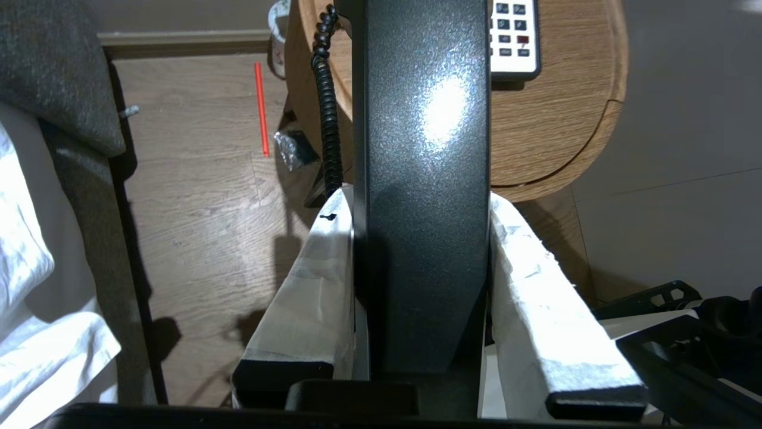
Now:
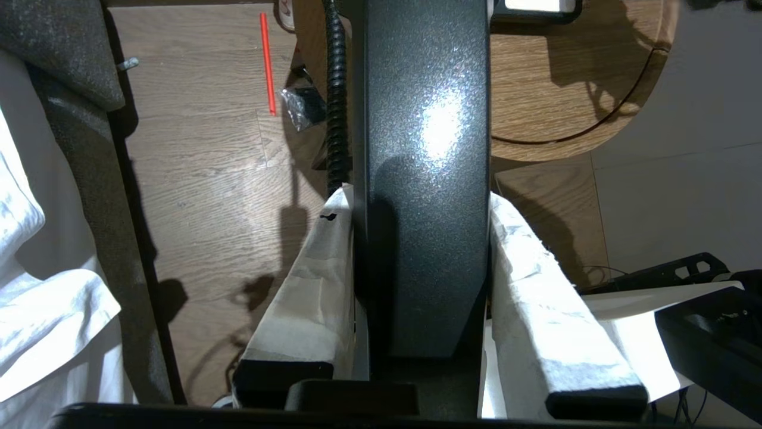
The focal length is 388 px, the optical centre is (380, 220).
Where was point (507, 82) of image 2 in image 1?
hidden
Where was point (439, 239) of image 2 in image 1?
moved
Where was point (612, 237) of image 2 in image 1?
[596, 266]
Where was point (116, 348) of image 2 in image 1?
[112, 388]
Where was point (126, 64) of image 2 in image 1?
[127, 112]
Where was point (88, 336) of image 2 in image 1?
[90, 376]
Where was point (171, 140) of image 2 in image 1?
[168, 182]
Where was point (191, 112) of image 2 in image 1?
[188, 155]
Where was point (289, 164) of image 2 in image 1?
[281, 202]
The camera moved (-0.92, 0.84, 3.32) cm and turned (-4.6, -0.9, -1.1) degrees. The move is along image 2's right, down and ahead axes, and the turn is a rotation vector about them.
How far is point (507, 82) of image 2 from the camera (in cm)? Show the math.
Match in image 1: hidden, so can't triangulate
Depth ≈ 36.8 cm
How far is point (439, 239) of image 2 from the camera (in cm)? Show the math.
Match in image 1: it moved, so can't triangulate
Depth ≈ 9.2 cm
